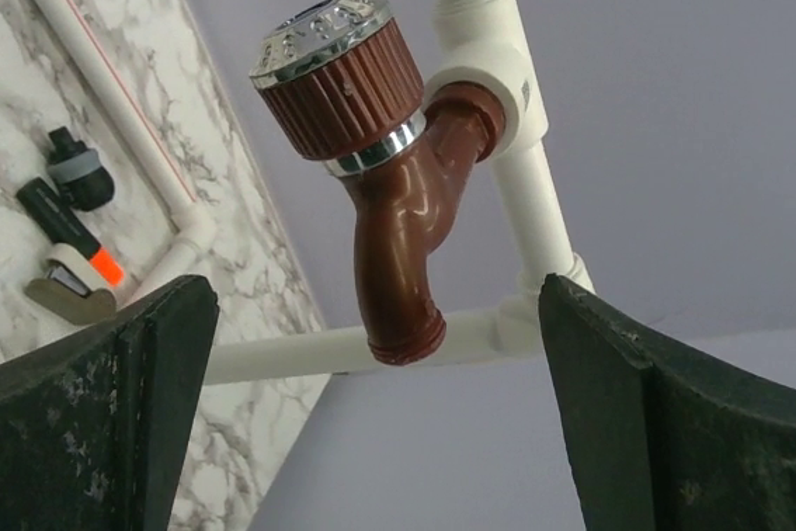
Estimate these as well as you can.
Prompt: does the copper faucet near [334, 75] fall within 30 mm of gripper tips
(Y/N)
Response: N

